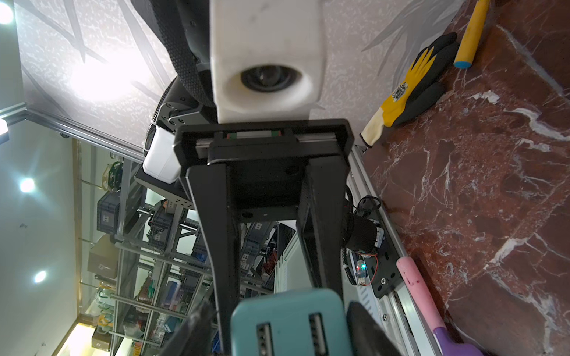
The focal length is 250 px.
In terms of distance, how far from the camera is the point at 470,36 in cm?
40.9

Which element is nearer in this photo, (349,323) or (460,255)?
(349,323)

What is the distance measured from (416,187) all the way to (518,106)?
16.9 cm

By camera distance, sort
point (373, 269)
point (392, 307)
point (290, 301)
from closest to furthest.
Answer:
1. point (290, 301)
2. point (392, 307)
3. point (373, 269)

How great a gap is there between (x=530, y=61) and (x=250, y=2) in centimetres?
43.6

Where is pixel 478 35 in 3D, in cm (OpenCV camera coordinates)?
(31.1, -21.6, 40.8)

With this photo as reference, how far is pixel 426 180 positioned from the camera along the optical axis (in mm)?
430

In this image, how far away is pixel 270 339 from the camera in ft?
0.273

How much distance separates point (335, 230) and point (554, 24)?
424mm

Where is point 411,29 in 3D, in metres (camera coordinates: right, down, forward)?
(0.300, -0.330, 0.595)

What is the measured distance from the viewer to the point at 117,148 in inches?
28.99

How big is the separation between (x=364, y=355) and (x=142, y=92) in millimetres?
783

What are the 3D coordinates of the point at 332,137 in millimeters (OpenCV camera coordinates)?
(27, -22, 143)

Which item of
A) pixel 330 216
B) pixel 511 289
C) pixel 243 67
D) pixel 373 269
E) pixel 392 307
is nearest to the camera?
pixel 243 67

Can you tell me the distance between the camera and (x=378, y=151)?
604mm

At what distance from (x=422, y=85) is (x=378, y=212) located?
245mm

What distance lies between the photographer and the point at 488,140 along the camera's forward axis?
0.351 m

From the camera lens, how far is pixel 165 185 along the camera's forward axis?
1.310 ft

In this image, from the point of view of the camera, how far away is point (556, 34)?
313 millimetres

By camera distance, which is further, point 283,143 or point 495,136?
point 495,136

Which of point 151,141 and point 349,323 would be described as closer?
point 349,323

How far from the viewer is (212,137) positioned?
0.138 m

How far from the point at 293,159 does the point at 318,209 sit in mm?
28
